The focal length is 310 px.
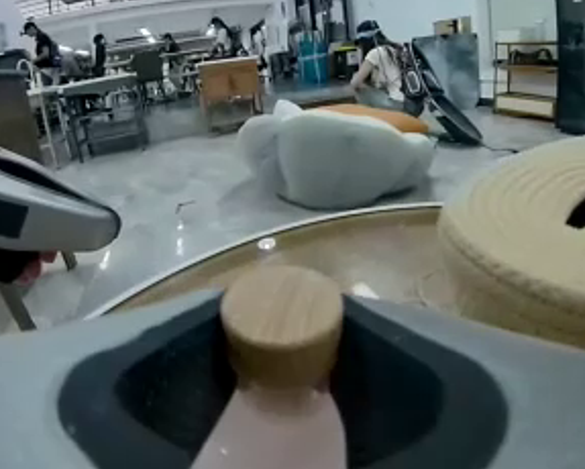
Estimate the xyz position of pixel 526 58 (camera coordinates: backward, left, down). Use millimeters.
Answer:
(-2186, -2317, -1522)

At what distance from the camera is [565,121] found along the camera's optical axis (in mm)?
1690

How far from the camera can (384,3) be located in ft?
11.359

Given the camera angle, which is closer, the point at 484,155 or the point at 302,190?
the point at 302,190

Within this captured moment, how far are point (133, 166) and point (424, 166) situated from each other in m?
2.147

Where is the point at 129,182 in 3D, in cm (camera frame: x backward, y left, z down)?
(-194.2, 112.7, -31.0)

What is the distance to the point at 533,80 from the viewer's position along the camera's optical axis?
2.165 metres

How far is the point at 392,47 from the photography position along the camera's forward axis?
5.927 ft

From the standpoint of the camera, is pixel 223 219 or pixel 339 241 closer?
pixel 339 241

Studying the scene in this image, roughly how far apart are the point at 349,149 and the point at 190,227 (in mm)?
757

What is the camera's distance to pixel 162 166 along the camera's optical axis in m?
2.192

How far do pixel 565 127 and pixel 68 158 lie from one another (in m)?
4.546

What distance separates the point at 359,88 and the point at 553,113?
5.535ft

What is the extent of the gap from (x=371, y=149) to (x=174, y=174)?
1.472 meters

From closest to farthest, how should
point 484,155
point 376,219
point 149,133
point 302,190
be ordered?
1. point 376,219
2. point 302,190
3. point 484,155
4. point 149,133

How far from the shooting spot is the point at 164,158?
2408 mm

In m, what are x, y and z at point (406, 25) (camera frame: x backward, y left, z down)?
(-3.307, -1.604, -2.710)

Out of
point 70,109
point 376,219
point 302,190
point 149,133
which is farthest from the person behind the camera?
point 149,133

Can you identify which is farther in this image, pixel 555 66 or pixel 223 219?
pixel 555 66

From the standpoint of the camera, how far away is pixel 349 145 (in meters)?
1.028

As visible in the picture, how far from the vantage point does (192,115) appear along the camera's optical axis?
3037 millimetres

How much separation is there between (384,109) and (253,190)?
3.804 ft

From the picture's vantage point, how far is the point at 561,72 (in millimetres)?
1548
